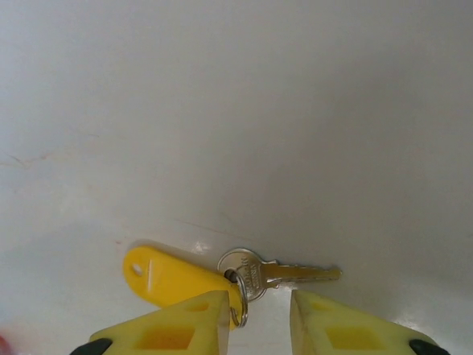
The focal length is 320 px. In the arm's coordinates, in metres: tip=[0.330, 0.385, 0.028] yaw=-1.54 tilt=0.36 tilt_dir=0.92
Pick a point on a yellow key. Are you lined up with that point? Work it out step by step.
Yellow key: at (162, 278)
Where the gripper would land: (267, 291)
Gap right in the picture ≈ -0.037 m
Gap up in the picture ≈ 0.000 m
Picture right, in the arm's axes = (cos(yaw), sin(yaw)) = (cos(-1.54), sin(-1.54)) = (0.031, -1.000)
Picture up, in the arm's axes = (-sin(yaw), cos(yaw)) = (1.000, 0.031)
Move = gap right × picture right + gap up × picture up = -0.037 × (0.031, -1.000) + 0.000 × (1.000, 0.031) = (-0.001, 0.037) m
Goal = tip + move = (0.330, 0.385) + (-0.001, 0.037) = (0.329, 0.422) m
Length of the move = √((-0.001)² + 0.037²) = 0.037 m
Lined up (within 0.02 m)? 0.037 ≥ 0.02, so no
